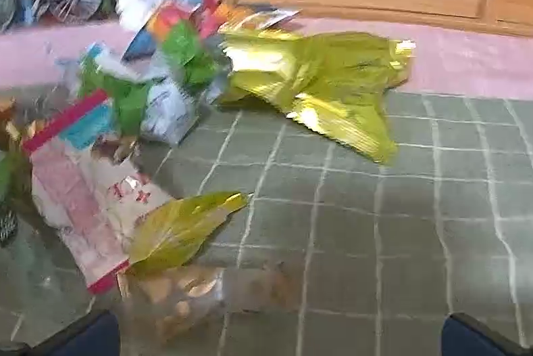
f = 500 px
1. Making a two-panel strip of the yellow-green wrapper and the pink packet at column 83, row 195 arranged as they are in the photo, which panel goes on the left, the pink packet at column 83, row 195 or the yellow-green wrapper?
The pink packet
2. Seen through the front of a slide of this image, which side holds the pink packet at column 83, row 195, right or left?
Left
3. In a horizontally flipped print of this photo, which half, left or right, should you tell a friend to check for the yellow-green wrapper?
Right
